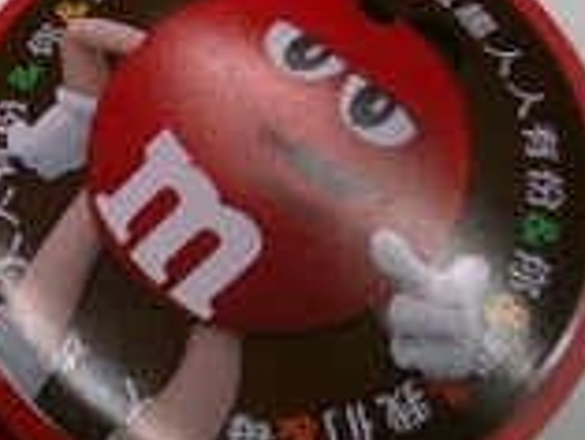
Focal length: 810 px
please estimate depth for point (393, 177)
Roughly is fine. Point (393, 177) sits about 8 centimeters away.
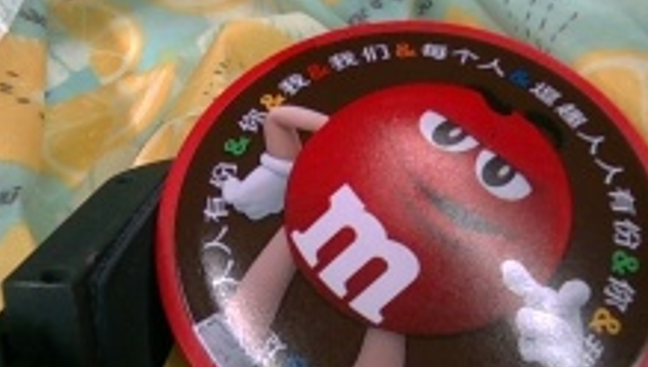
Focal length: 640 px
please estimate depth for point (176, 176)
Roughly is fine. Point (176, 176) sits about 9 centimeters away.
